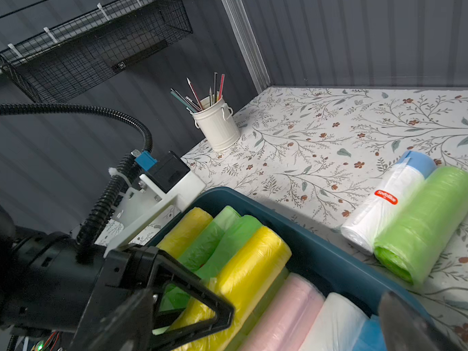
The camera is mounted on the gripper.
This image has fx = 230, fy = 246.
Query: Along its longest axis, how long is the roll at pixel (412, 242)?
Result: 0.136 metres
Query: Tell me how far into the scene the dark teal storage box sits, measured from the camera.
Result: 0.238 metres
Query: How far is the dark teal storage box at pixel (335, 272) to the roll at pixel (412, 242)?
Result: 0.081 metres
